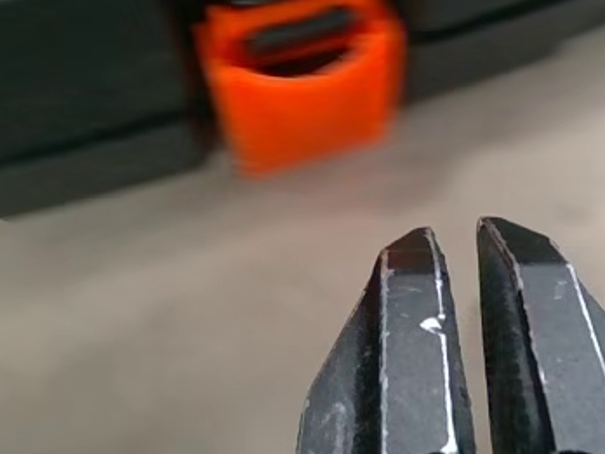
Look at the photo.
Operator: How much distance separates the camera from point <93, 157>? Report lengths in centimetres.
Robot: 11.1 cm.
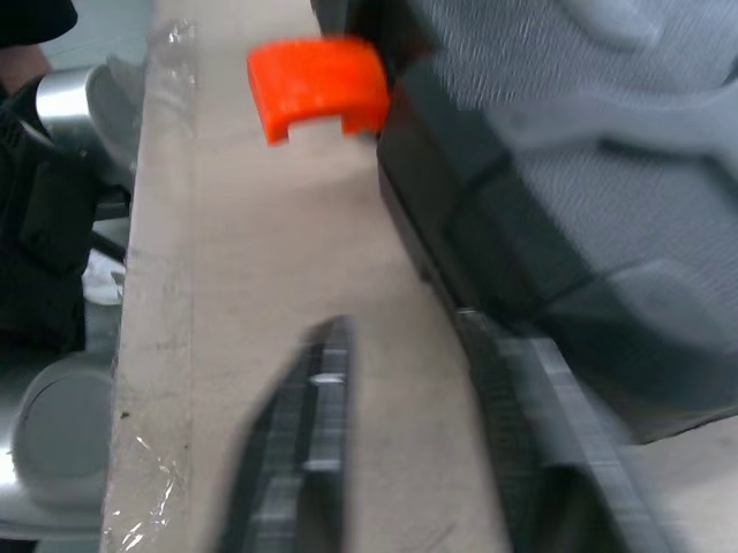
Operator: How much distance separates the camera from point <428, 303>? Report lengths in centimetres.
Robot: 14.1 cm.
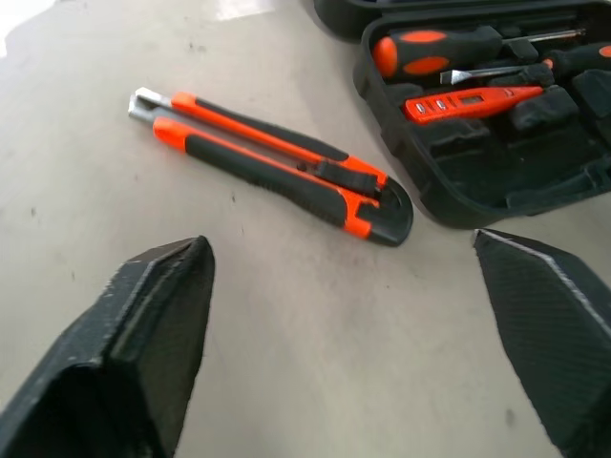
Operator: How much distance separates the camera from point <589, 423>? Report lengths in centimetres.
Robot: 6.2 cm.
